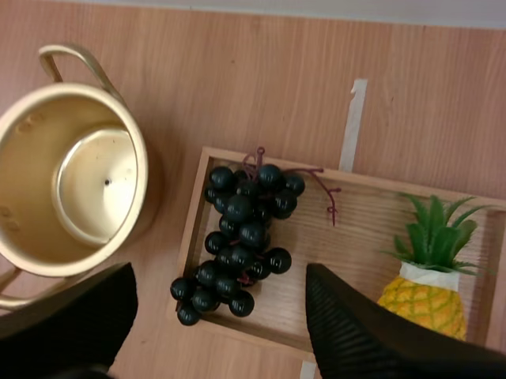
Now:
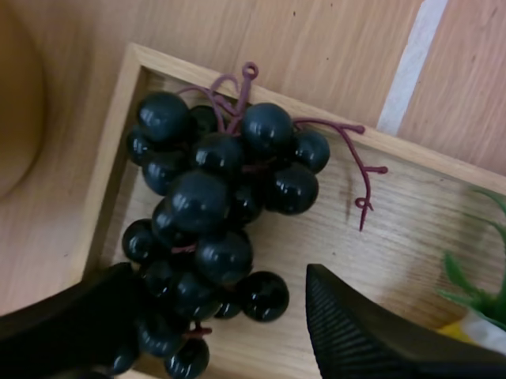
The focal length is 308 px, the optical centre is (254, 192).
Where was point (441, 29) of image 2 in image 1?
[364, 112]
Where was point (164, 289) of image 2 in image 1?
[227, 261]
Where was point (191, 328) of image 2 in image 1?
[243, 287]
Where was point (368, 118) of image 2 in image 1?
[333, 164]
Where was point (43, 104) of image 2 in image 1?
[162, 182]
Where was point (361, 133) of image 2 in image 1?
[322, 171]
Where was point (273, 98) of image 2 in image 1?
[274, 161]
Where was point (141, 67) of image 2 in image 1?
[209, 157]
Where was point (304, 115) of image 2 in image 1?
[291, 168]
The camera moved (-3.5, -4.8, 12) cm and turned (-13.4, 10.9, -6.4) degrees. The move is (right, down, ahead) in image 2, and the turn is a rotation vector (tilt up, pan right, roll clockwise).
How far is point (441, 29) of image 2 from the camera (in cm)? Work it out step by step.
Same point in image 1: (364, 112)
Lens distortion: small
Corrected for the turn = (364, 112) rotated by (13.4, -10.9, 6.4) degrees = (320, 46)
Disparity in x = 320 - 441 = -121 px
Pixels from centre = 320 - 254 = 66 px
Depth = (focal length * move right - pixels from centre * move ahead) / disparity = (308 * (-3.5) - 66 * 12) / (-121) = (-1078 - 792) / (-121) = -1870 / (-121) = 15.5 cm
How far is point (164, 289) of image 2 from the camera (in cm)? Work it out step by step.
Same point in image 1: (227, 261)
Lens distortion: small
Corrected for the turn = (227, 261) rotated by (13.4, -10.9, 6.4) degrees = (164, 182)
Disparity in y = 182 - 289 = -107 px
Pixels from centre = 182 - 192 = -10 px
Depth = (focal length * move down - pixels from centre * move ahead) / disparity = (308 * (-4.8) - (-10) * 12) / (-107) = (-1478.4 - (-120)) / (-107) = -1358.4 / (-107) = 12.7 cm
